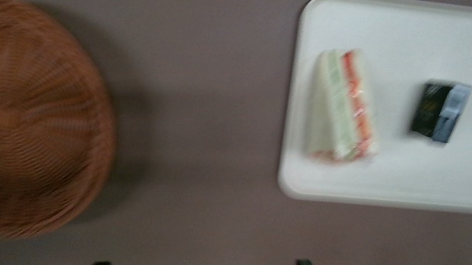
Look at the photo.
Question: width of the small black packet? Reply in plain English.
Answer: I'd estimate 0.056 m.

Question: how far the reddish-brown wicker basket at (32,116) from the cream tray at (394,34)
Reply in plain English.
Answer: approx 0.472 m

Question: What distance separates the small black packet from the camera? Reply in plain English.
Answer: Somewhere near 0.376 m.

